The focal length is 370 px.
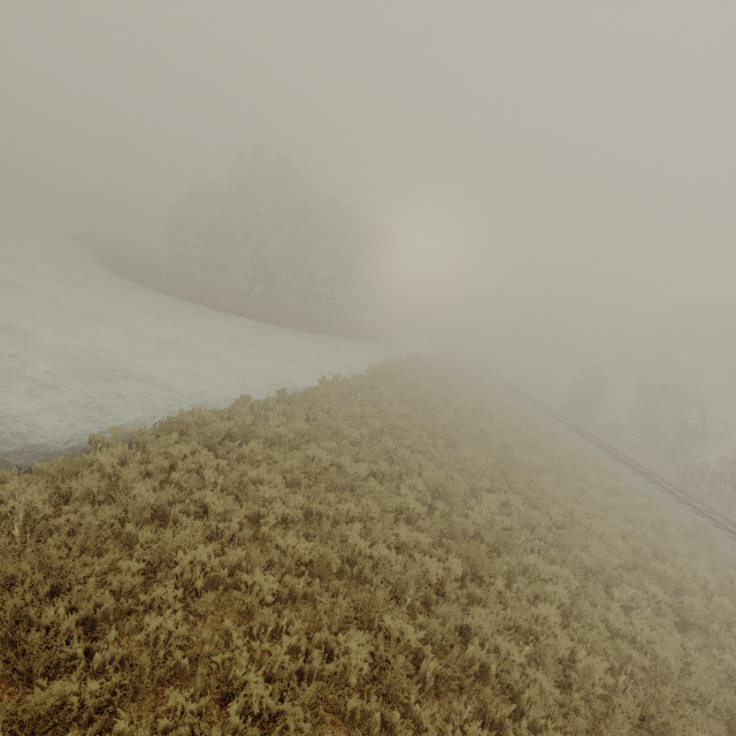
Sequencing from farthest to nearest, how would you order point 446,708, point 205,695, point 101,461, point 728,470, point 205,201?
point 205,201, point 728,470, point 101,461, point 446,708, point 205,695

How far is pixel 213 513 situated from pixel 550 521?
423 inches

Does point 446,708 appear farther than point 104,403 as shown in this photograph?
No

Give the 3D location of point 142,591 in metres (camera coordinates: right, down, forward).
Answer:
(-3.23, 3.20, 5.26)

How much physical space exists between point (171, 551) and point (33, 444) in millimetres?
4474

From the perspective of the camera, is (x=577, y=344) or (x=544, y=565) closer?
(x=544, y=565)

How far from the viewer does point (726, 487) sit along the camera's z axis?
21328mm

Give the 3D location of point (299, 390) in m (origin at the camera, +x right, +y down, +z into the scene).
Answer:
(-3.20, 1.05, 17.20)

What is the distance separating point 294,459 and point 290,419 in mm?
3185

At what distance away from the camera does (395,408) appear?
18016 millimetres

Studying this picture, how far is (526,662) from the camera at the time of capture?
592 centimetres

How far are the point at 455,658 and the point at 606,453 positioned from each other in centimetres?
2275

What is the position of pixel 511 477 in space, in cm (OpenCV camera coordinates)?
(529, 405, 1359)

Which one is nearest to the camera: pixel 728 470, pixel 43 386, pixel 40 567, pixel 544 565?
pixel 40 567

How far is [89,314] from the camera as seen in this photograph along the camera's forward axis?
18156 millimetres

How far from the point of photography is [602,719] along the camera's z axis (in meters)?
5.91

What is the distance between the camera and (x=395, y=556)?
758 cm

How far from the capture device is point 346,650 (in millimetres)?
5258

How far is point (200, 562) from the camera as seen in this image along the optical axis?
5535 mm

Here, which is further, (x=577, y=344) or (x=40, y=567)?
(x=577, y=344)

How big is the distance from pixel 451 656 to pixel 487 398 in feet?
86.2

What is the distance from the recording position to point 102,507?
6.20 m
